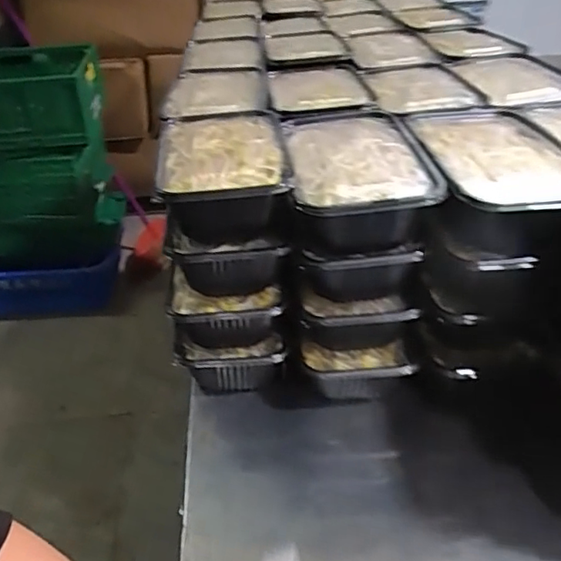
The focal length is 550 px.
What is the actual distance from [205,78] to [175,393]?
1.15m

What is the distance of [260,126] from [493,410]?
1.224ft

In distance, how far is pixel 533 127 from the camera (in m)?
0.57

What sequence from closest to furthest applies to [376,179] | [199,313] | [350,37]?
[376,179] → [199,313] → [350,37]

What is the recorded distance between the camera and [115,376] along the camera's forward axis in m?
1.74

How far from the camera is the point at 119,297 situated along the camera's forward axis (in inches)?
81.80

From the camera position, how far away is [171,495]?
145.7cm

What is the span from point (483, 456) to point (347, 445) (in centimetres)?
12.9

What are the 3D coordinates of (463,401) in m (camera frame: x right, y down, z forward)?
(0.186, 0.123, 0.598)

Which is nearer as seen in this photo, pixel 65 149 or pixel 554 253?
pixel 554 253

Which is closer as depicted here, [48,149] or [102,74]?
[48,149]

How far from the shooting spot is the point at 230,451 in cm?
57.3

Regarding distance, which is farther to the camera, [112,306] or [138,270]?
[138,270]

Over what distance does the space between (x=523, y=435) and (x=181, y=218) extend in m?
0.39

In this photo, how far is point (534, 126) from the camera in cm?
57.6

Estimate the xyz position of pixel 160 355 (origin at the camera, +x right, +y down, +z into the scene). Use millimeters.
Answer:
(-396, 245, 1793)

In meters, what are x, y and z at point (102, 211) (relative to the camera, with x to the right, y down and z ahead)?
(-0.695, -0.268, 2.064)

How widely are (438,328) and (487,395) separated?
0.08 meters

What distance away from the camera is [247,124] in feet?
1.90

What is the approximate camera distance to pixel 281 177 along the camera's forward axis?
1.586ft

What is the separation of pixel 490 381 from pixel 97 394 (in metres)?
1.37

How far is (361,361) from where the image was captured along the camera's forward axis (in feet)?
1.94

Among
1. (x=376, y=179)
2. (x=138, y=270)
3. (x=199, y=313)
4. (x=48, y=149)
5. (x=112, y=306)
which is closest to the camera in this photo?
(x=376, y=179)
